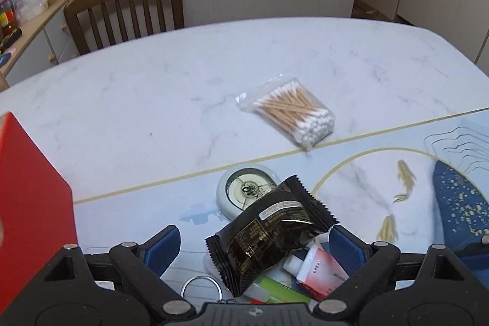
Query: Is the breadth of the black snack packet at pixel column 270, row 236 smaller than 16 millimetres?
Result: No
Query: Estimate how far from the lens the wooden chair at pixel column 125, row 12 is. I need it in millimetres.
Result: Approximately 806 millimetres
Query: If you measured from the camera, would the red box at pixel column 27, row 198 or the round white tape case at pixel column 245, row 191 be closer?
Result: The red box
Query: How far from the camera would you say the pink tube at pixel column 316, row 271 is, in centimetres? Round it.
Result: Approximately 15 centimetres
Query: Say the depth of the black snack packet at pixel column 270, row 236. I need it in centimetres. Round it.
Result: Approximately 15 centimetres
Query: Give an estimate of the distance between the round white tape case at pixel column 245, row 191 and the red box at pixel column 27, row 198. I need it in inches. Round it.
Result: Approximately 6 inches
